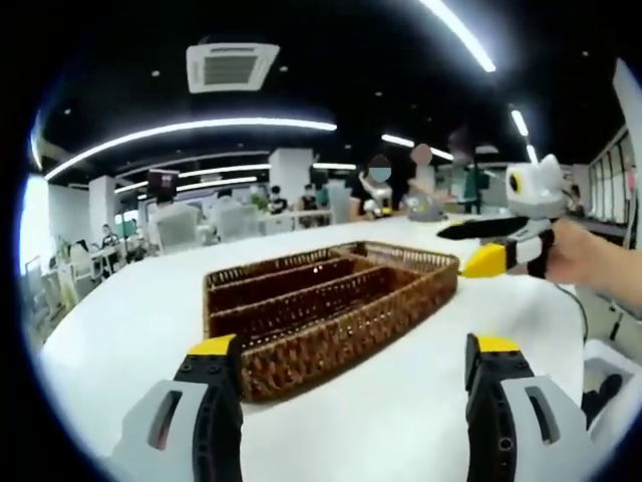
Q1. What's the camera depth reading for the point at x=337, y=383 (centimetres)? No need to be exact.
A1. around 15 centimetres

Q2. What's the distance to the point at x=398, y=271 from the camera position (centimetres)? No need to be exact.
A2. around 29 centimetres

Q3. What's the as-the-crow-flies distance from the point at x=446, y=241 to the point at x=398, y=271 (centimetres)? No need to be exact.
A3. around 43 centimetres

Q4. The point at x=337, y=383 from the point at x=358, y=402, distance (centimetres)? No need to be exact.
A4. around 3 centimetres

